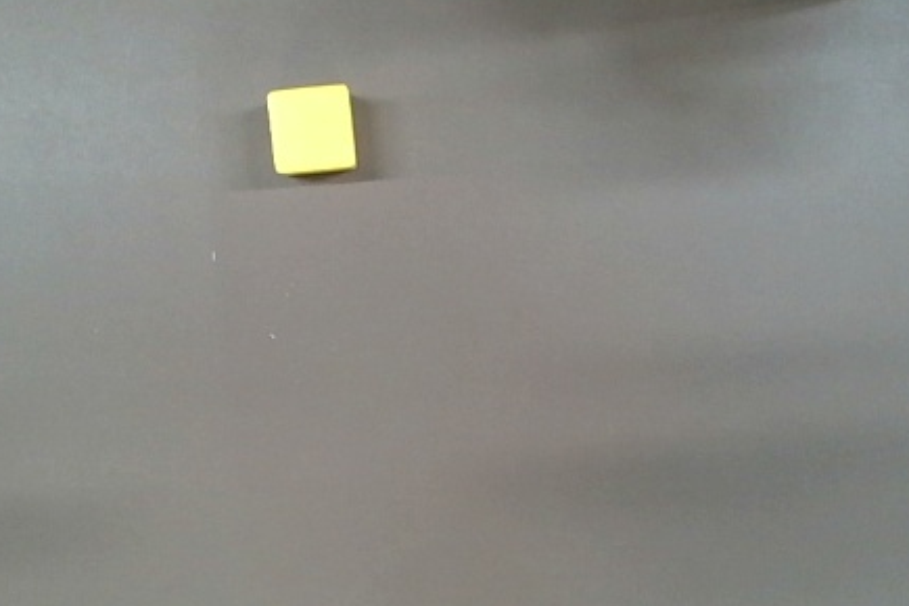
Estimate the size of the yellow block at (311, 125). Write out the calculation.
True size ≈ 5.1 cm
Opposite edges: (307, 86), (316, 171)
Apparent size = √((316 − 307)² + (171 − 86)²) = 85 px
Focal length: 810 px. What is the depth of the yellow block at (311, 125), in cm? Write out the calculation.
Depth = focal length × true size / apparent size = 810 × 5.1 / 85 = 48.6 cm
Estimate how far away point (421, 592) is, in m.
0.60
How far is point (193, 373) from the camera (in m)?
0.57
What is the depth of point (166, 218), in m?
0.55
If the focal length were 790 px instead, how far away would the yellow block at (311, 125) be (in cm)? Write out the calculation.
Depth = focal length × true size / apparent size = 790 × 5.1 / 85 = 47.4 cm
